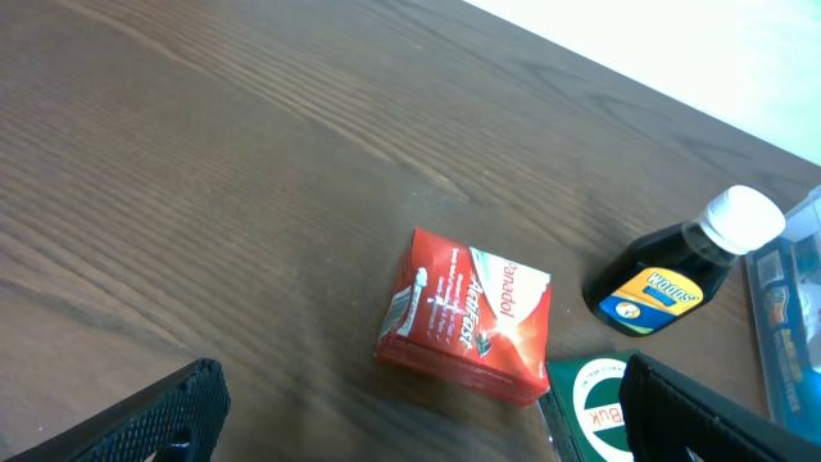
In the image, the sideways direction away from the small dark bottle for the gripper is left.
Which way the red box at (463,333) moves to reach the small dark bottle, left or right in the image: right.
